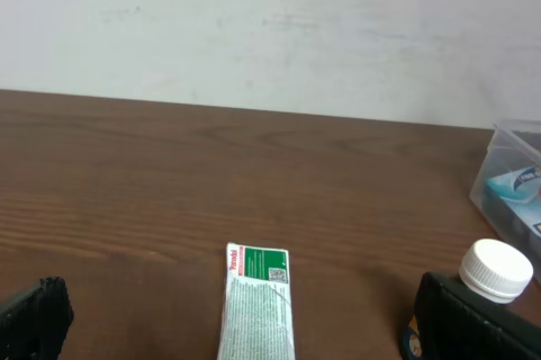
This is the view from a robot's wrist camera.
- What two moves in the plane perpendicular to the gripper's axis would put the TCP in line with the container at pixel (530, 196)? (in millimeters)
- Move 284 millimetres to the right and 109 millimetres down.
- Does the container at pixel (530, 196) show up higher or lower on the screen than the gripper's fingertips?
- The container at pixel (530, 196) is higher in the image.
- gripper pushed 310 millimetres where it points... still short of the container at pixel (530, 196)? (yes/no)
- No
